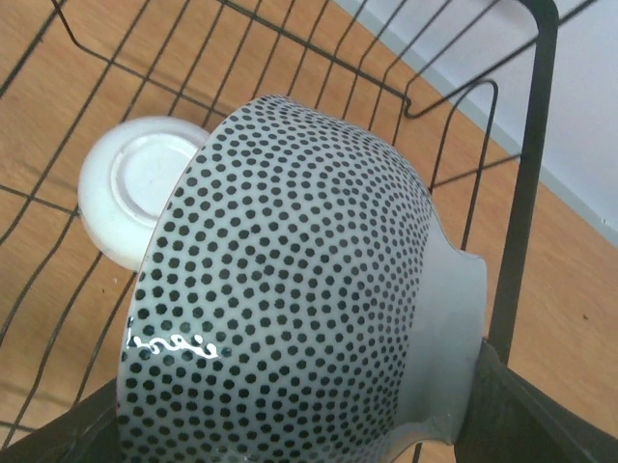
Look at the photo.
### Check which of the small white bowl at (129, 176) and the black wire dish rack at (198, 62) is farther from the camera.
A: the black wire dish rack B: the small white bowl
A

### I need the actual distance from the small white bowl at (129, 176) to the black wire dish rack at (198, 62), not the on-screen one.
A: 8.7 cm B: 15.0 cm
B

